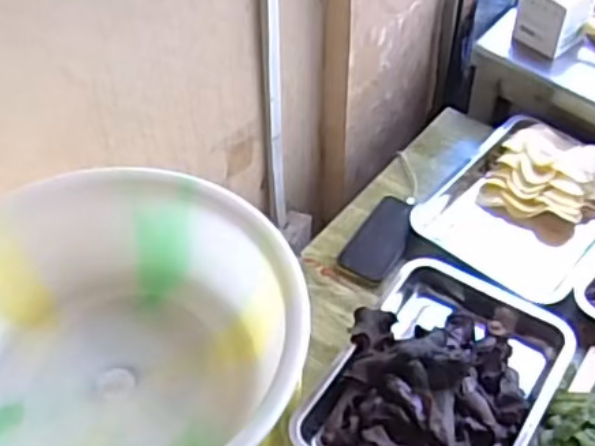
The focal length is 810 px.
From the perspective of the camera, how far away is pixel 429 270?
1179 millimetres

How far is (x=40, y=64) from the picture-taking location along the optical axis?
0.905 m

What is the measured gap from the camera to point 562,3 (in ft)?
4.361

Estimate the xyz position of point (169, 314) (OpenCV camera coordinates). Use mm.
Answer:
(-156, 114, 1021)

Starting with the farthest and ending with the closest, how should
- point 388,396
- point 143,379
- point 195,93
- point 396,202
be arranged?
point 396,202, point 195,93, point 388,396, point 143,379

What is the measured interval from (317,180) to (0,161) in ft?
2.289

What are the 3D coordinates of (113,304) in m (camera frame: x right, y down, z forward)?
(-0.217, 0.098, 0.989)

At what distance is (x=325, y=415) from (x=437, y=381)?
153 millimetres

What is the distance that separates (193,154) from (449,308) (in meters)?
0.441

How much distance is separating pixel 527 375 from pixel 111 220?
582 millimetres

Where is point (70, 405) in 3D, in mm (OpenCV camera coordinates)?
(-243, 198, 896)

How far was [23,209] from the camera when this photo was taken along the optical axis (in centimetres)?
92.1

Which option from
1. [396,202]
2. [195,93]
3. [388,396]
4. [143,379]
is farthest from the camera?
[396,202]

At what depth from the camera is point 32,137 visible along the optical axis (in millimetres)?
951

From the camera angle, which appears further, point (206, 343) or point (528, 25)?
point (528, 25)

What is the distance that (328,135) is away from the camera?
1.464 metres

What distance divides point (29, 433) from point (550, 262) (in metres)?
0.898

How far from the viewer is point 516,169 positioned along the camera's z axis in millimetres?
1262

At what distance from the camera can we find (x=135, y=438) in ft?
2.832

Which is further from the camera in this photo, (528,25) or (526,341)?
(528,25)

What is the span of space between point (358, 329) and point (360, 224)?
21.5 cm

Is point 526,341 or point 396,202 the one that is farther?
point 396,202

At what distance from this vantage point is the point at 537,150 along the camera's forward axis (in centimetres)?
125.7
